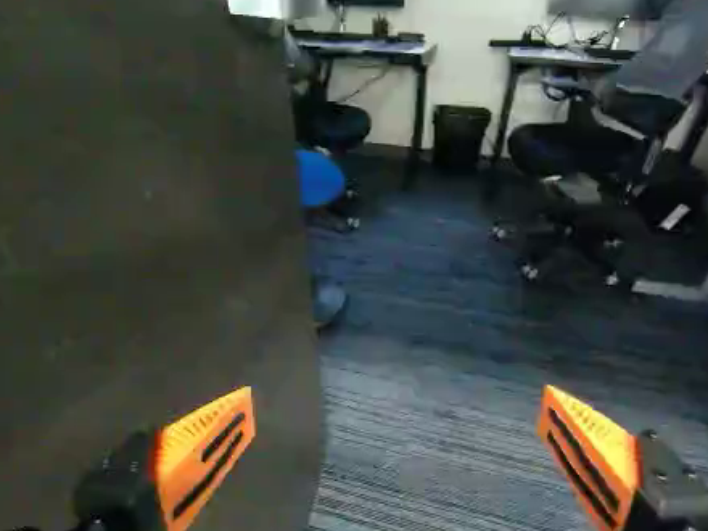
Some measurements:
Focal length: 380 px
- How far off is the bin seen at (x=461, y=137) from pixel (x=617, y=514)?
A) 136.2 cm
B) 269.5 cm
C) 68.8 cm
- B
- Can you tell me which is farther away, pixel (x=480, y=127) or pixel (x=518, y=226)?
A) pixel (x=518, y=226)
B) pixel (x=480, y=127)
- B
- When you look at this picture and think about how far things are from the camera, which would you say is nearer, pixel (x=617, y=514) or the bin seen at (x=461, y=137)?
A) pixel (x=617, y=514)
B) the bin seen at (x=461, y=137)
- A
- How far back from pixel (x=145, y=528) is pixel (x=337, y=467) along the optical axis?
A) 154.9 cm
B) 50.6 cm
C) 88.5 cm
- C
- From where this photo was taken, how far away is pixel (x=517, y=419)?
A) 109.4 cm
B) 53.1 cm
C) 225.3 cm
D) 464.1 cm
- A
